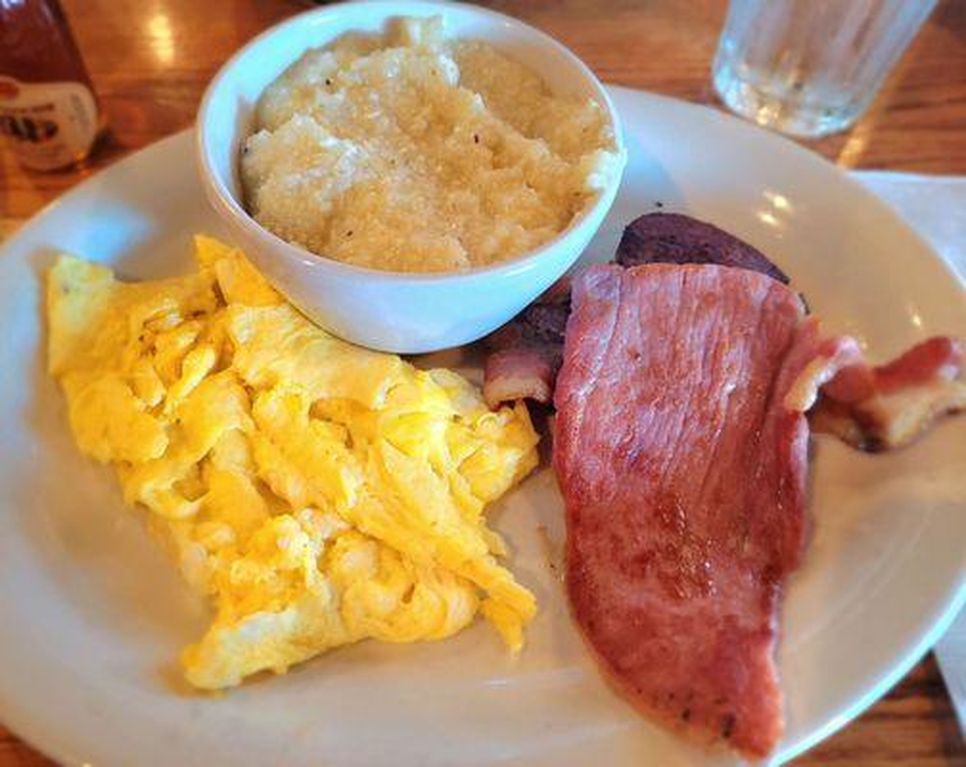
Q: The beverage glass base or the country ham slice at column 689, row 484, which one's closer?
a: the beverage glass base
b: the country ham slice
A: b
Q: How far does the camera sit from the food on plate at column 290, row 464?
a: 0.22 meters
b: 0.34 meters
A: b
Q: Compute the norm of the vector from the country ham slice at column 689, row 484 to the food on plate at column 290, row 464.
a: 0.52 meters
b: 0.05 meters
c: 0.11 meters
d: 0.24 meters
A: c
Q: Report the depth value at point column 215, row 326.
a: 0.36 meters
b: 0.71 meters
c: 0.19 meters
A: a
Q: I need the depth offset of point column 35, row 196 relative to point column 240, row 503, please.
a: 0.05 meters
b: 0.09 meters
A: b
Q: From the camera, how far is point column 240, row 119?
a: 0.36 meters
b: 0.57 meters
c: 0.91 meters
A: a
